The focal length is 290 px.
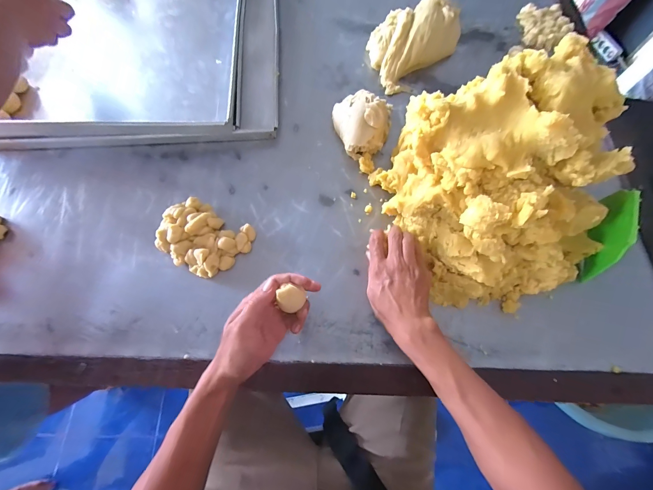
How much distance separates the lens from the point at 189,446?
11.53 inches

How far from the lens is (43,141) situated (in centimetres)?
47.7

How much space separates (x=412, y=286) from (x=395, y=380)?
0.137 metres

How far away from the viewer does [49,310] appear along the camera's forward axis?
407mm

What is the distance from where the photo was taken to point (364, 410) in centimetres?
49.6

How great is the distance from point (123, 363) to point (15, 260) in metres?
0.241

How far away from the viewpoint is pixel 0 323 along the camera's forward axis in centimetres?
40.1

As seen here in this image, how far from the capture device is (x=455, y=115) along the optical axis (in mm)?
336

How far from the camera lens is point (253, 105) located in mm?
540

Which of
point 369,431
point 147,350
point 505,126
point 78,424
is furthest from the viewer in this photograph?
point 78,424

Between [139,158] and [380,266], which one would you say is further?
[139,158]

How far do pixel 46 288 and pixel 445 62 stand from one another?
79.3cm

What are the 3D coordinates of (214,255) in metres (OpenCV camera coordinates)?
(-0.163, 0.016, 0.422)

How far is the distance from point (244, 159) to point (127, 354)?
13.37 inches

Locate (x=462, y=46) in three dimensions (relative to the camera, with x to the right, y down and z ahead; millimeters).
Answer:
(276, -402, 588)

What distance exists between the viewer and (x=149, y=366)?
1.247 feet

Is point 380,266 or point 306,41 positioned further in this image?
point 306,41

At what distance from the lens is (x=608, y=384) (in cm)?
38.0

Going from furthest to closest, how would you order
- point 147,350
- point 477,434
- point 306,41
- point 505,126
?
1. point 306,41
2. point 147,350
3. point 505,126
4. point 477,434

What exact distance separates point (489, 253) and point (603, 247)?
177 millimetres

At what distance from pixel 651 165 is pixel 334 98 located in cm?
98.3

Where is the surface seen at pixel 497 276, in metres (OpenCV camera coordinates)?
(0.219, 0.041, 0.372)

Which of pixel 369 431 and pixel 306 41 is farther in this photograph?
pixel 306 41
